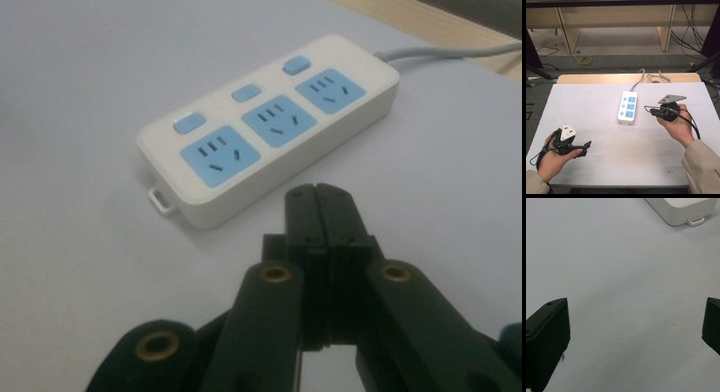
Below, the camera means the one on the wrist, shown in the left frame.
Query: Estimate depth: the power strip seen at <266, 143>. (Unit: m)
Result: approximately 0.209 meters
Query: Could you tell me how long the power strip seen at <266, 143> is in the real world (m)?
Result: approximately 0.178 meters
